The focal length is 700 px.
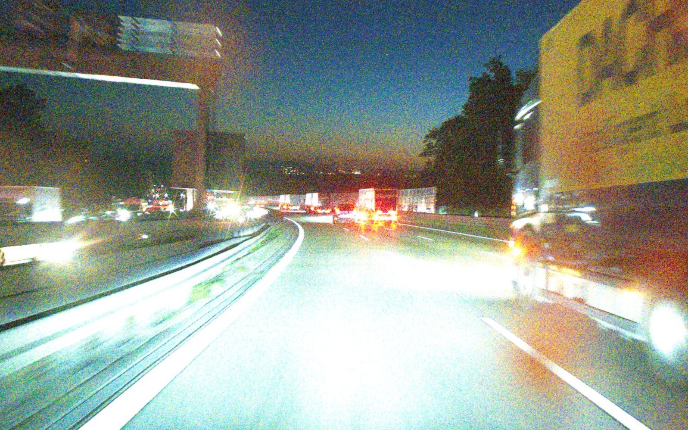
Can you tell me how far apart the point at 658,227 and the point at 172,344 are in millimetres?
5481

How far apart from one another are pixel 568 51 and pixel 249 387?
5.83 m

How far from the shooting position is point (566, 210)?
904cm

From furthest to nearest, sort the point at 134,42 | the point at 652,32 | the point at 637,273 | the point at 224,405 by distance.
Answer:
the point at 134,42 > the point at 637,273 > the point at 652,32 > the point at 224,405

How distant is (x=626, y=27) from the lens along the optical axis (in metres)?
7.11

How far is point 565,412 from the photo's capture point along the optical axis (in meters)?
5.43

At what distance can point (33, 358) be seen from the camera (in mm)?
5262

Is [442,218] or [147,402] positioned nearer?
[147,402]

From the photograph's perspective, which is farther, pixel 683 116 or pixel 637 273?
pixel 637 273

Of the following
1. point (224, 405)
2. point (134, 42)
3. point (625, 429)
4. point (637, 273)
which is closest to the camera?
point (625, 429)

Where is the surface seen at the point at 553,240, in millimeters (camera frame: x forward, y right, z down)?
(9621, 2919, 338)

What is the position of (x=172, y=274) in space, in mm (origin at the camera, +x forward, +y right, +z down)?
(9468, -2317, 767)

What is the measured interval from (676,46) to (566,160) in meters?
3.07

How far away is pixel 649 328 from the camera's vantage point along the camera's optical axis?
669 centimetres

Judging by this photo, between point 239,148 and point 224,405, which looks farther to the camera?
point 239,148

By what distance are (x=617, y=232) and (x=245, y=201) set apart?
29.6 meters

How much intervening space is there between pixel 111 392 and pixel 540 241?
6733 millimetres

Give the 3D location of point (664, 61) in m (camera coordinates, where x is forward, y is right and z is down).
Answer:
(6.29, 2.92, -1.33)

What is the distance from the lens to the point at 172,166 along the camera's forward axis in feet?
74.3

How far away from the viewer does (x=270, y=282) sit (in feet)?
51.6

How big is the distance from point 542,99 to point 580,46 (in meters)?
1.95

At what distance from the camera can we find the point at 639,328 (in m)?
6.91

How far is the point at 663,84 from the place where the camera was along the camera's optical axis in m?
6.30
